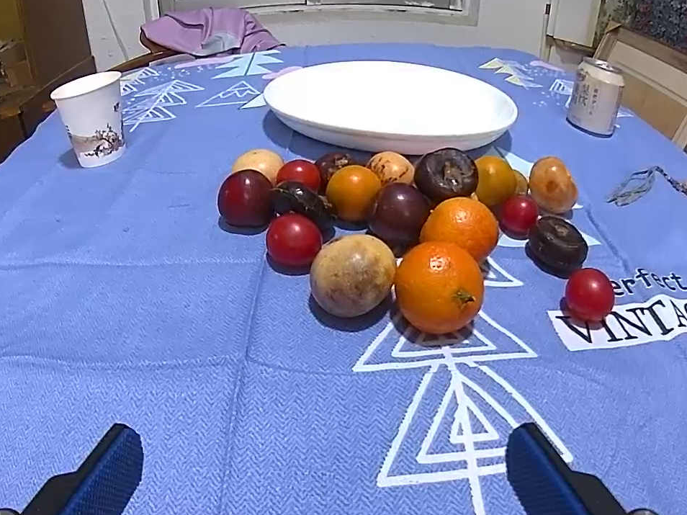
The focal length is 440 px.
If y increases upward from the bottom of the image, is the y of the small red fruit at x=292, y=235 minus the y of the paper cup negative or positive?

negative

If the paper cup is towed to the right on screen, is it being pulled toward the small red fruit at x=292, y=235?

yes

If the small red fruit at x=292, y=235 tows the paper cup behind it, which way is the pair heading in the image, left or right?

right

